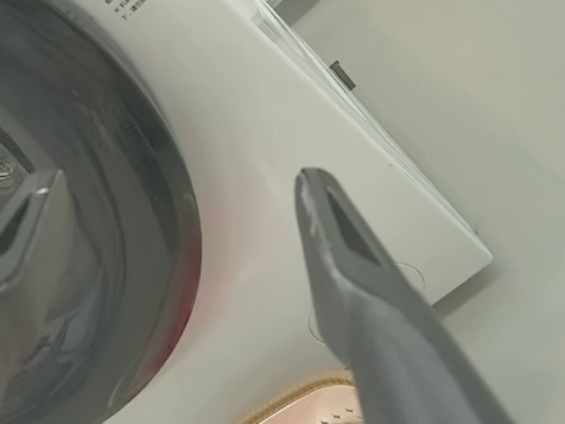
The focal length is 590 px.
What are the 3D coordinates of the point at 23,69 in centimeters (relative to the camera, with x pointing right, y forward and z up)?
(-15.4, 32.9, 8.5)

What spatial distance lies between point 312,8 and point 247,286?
0.81 meters

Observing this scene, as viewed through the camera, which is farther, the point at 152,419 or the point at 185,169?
the point at 152,419

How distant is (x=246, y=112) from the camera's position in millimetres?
405

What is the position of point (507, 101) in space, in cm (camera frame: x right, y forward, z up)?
(25.8, 71.5, 13.0)

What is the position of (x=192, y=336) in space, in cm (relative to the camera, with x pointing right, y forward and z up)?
(-7.9, 51.5, -10.8)

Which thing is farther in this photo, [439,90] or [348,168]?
[439,90]

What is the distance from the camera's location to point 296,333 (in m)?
0.55

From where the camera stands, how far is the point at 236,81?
1.278 feet

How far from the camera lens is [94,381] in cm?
47.6

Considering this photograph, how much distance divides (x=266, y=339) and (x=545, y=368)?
0.769 ft

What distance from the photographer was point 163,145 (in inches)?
14.72

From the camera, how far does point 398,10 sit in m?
0.96

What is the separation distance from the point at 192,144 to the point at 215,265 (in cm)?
11.5

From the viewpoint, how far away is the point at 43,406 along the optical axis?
1.586 ft

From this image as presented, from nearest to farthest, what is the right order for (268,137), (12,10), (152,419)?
(12,10) → (268,137) → (152,419)

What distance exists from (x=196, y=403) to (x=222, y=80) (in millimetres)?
331

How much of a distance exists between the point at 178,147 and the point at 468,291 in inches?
14.35

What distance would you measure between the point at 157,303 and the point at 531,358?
1.073 ft

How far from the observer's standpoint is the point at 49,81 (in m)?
0.34

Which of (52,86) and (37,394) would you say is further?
(37,394)

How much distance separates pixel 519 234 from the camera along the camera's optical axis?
24.23 inches

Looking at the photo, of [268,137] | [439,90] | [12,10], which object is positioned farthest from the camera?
[439,90]
